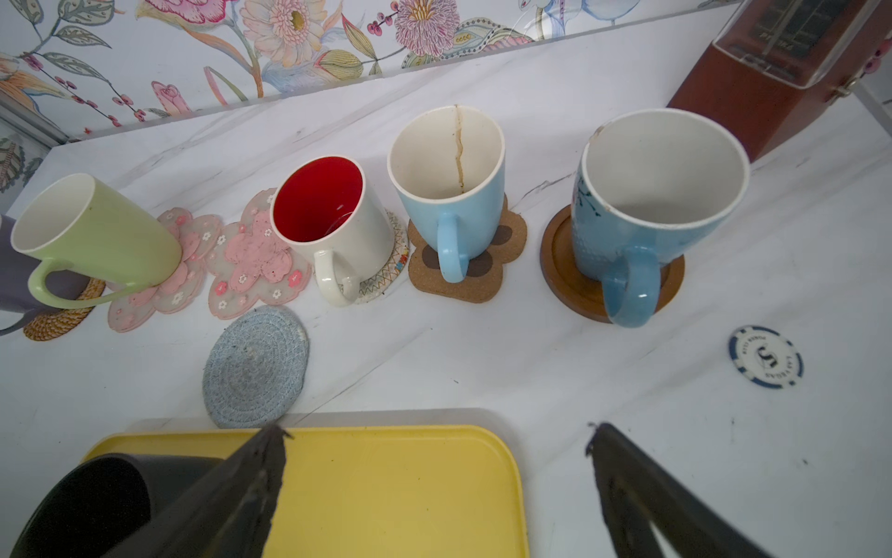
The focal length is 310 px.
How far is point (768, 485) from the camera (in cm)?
19.3
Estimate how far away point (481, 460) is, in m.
0.226
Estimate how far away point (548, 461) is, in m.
0.221
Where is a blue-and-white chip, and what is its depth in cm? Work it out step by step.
Position in the image: (765, 356)
Opposite edges: (753, 383), (777, 332)
Size in the image = √((777 − 753)² + (383 − 332)²) = 56 px
Physical size ≈ 4.0 cm
Depth = focal length × physical size / size in the image = 310 × 4.0 / 56 = 22.1 cm
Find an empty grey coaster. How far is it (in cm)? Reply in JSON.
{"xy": [256, 362], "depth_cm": 29.4}
